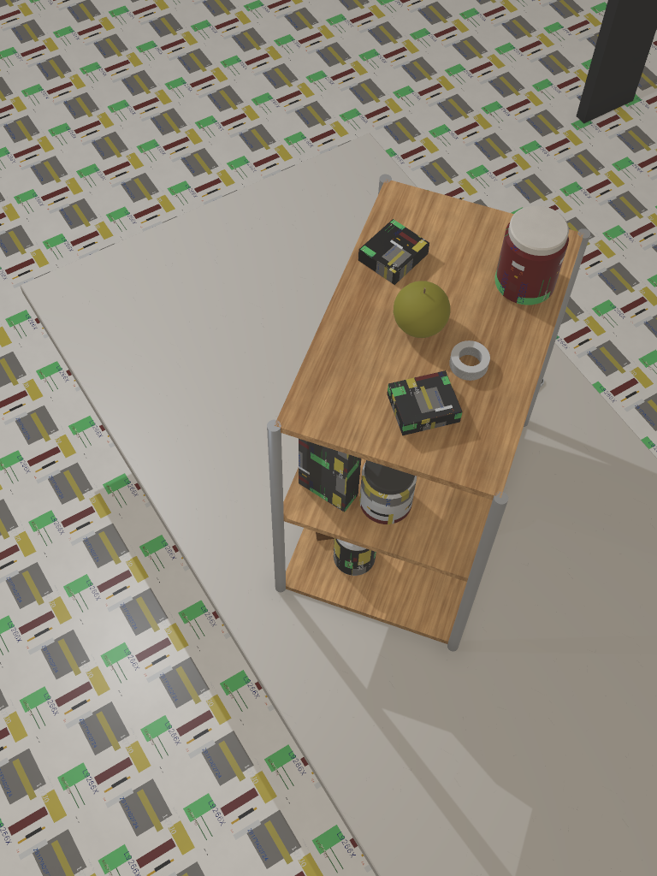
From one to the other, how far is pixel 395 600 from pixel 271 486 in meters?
0.422

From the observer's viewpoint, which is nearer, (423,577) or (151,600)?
(423,577)

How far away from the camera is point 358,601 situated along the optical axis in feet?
6.308

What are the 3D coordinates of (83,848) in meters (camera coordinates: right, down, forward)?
(-0.522, 0.873, 2.374)

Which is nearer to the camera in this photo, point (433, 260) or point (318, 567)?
point (433, 260)

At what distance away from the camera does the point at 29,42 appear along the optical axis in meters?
3.671

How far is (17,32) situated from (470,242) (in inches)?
102.68

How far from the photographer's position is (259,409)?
7.009ft

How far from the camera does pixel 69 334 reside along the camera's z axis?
2.218 m

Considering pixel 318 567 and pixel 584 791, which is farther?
pixel 318 567

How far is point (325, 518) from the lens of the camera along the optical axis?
171.0cm

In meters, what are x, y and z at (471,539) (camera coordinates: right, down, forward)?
(0.218, 0.154, 1.697)

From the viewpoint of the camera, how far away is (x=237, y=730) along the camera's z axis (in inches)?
98.87

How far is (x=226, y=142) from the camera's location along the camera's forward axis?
11.334 ft

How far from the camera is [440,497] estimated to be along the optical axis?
173.3 centimetres

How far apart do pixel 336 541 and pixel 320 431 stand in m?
0.435

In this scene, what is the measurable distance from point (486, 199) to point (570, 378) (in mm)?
1311

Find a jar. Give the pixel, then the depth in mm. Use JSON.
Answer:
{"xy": [531, 255], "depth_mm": 1509}
